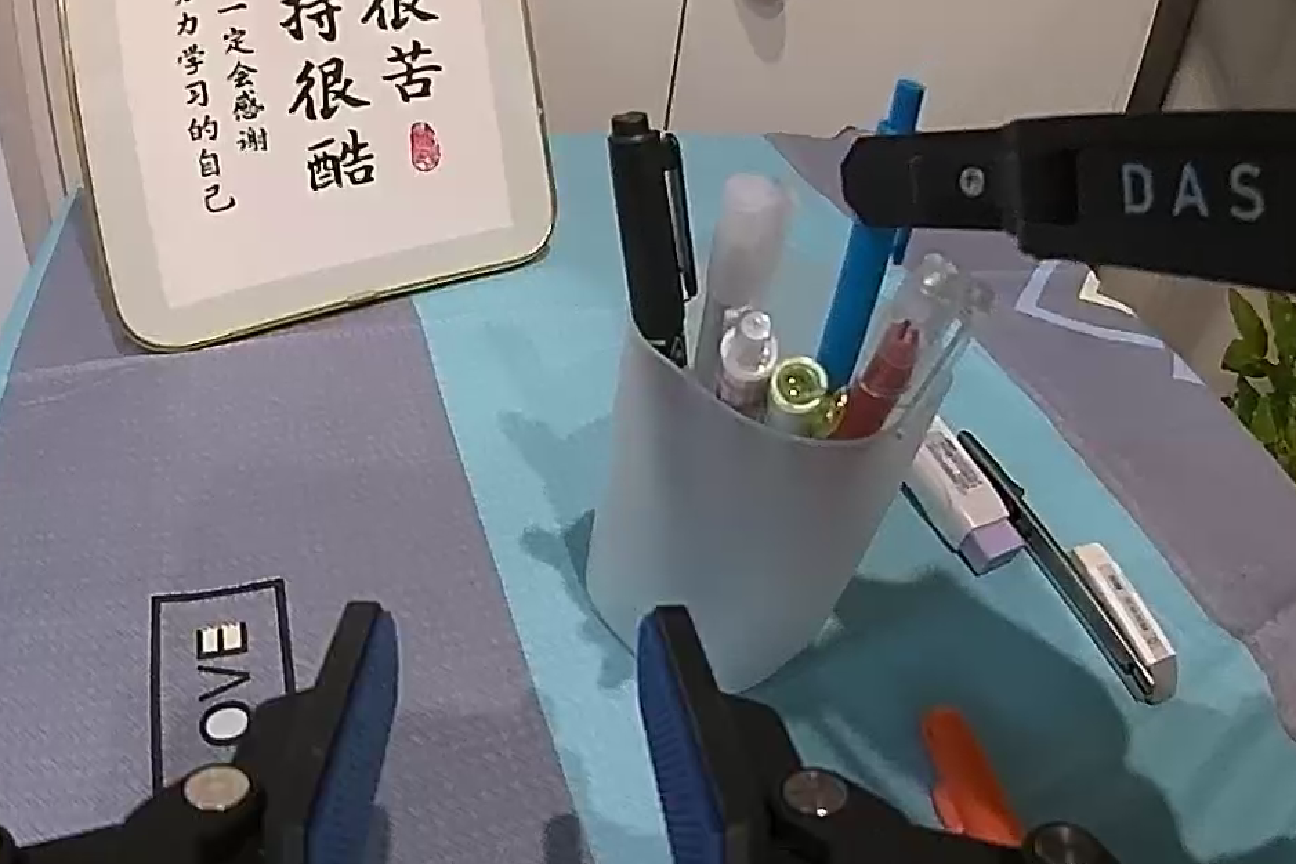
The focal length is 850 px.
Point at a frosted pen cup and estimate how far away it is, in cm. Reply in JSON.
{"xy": [734, 520], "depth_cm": 17.2}
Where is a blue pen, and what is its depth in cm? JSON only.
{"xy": [872, 252], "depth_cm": 16.0}
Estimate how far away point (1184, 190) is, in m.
0.06
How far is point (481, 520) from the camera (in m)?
0.26
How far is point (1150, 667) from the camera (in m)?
0.21
